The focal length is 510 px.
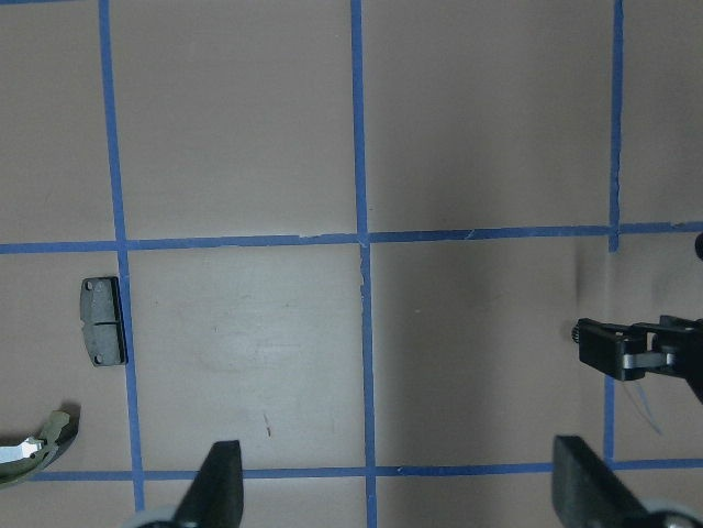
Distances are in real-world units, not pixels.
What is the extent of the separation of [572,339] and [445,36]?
0.315 m

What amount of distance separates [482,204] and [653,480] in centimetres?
33.2

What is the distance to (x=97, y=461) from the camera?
526 millimetres

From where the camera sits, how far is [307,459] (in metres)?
0.522

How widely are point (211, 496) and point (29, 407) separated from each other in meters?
0.513

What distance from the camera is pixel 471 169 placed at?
0.488m

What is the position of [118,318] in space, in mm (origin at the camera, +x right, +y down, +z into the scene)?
(-233, 52, 502)

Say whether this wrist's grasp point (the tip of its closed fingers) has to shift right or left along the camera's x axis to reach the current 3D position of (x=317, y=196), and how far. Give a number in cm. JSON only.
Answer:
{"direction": "left", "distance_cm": 4.8}

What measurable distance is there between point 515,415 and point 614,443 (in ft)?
0.344

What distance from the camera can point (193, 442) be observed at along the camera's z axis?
522mm

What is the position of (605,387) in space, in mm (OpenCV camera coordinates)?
(251, 121, 508)

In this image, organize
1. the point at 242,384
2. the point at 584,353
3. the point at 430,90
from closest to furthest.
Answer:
the point at 584,353
the point at 430,90
the point at 242,384

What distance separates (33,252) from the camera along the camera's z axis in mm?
505

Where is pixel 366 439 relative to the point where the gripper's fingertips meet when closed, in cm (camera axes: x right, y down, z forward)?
(0.0, 11.9, 35.8)

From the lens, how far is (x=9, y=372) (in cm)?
51.8

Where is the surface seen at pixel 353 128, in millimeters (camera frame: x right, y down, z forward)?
(-1, -132, 486)

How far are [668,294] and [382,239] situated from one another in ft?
0.933

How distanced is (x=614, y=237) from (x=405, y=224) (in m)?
0.202

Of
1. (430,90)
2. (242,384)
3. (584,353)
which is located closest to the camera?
(584,353)

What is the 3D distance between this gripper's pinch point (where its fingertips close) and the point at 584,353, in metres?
0.311

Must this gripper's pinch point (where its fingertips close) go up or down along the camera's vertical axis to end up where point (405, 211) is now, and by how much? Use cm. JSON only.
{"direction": "up", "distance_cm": 11.0}

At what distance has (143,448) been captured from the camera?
524 millimetres

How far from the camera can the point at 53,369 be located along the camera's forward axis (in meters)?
0.517

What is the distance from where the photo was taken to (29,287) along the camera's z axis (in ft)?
1.668

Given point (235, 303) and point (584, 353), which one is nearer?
point (584, 353)

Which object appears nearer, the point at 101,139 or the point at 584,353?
the point at 584,353
